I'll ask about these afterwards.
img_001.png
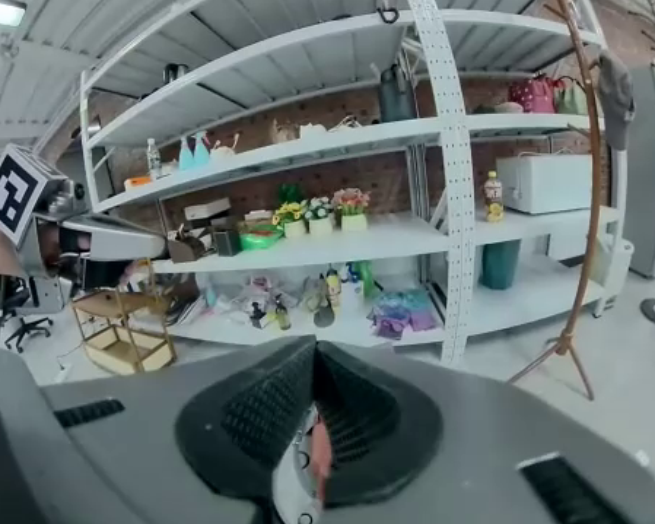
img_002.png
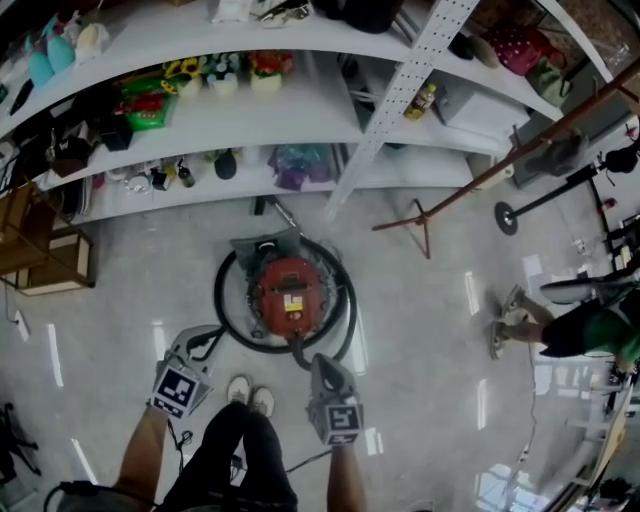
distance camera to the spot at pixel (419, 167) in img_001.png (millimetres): 1172
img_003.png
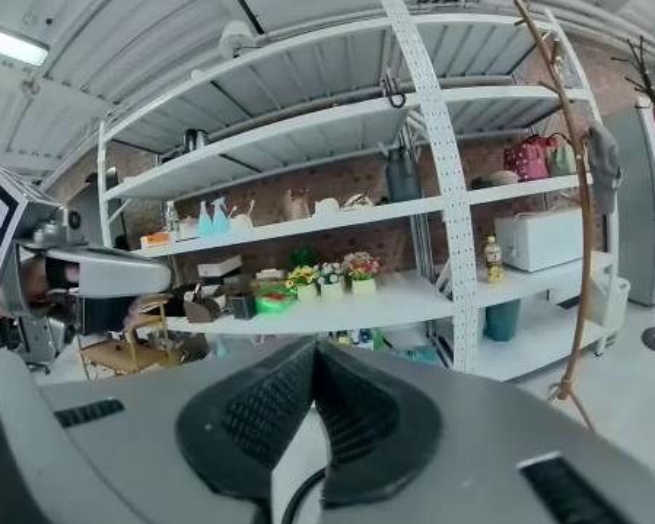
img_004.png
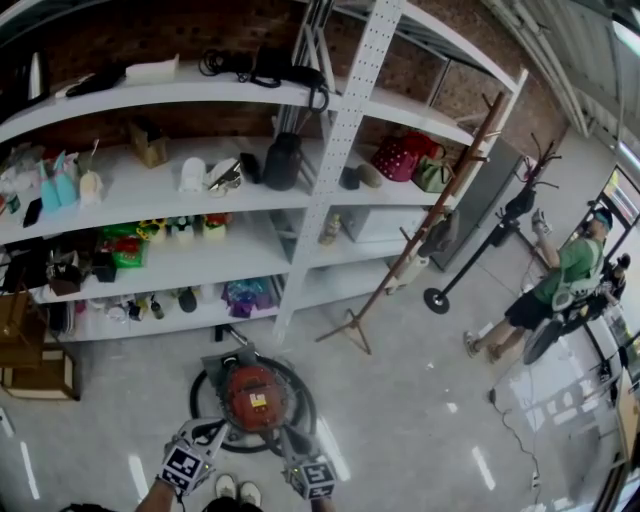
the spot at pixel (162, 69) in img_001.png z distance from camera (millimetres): 923
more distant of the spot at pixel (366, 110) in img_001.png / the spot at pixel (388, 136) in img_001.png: spot at pixel (366, 110) in img_001.png
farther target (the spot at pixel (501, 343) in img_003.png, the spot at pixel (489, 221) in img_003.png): spot at pixel (489, 221) in img_003.png
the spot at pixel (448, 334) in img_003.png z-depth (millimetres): 1303
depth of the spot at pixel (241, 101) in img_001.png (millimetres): 1056
